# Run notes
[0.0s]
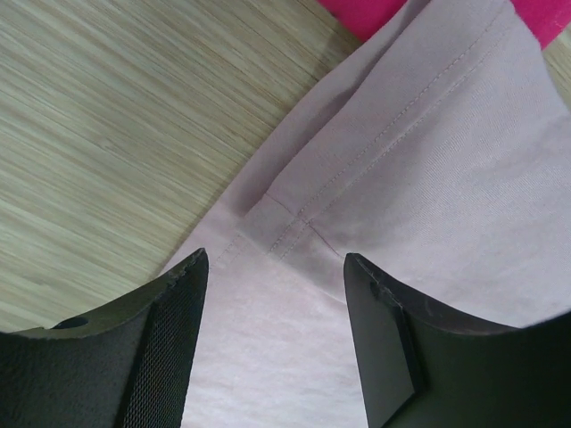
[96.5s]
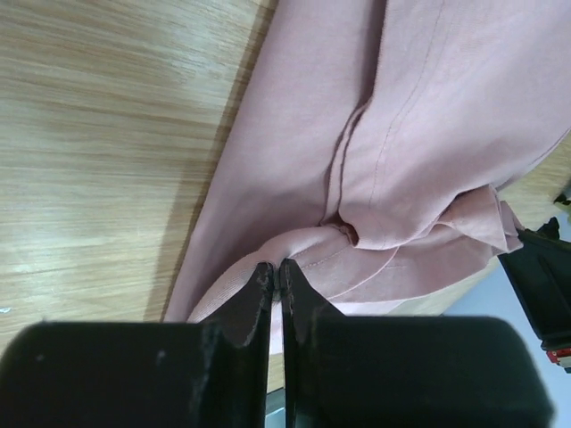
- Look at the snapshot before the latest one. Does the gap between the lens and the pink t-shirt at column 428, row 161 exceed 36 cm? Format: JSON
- {"estimate": false}
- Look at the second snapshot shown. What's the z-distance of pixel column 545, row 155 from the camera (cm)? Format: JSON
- {"estimate_cm": 21.5}
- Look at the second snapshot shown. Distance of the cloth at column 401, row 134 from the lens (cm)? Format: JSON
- {"estimate_cm": 16.5}
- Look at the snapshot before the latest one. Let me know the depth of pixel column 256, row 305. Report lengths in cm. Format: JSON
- {"estimate_cm": 19.9}
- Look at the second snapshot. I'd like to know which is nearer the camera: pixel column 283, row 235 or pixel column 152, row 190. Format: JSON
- {"estimate": "pixel column 152, row 190"}
